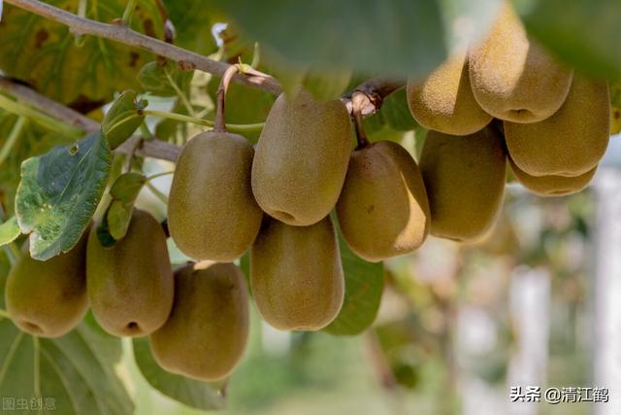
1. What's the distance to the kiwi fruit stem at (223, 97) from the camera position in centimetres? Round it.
77
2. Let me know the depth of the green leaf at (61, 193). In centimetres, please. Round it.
76
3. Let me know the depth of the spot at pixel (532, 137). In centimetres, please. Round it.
71
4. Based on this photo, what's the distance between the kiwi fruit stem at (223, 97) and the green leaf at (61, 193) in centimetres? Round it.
10
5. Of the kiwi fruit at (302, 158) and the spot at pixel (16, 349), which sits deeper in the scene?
spot at pixel (16, 349)
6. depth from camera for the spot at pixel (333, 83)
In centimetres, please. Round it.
61
